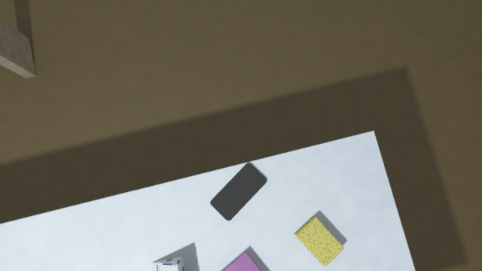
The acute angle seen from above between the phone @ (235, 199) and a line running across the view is 46 deg.
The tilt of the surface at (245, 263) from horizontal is 0 deg.
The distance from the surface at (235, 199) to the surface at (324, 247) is 0.25 m.
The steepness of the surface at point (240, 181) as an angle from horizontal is 0 deg.
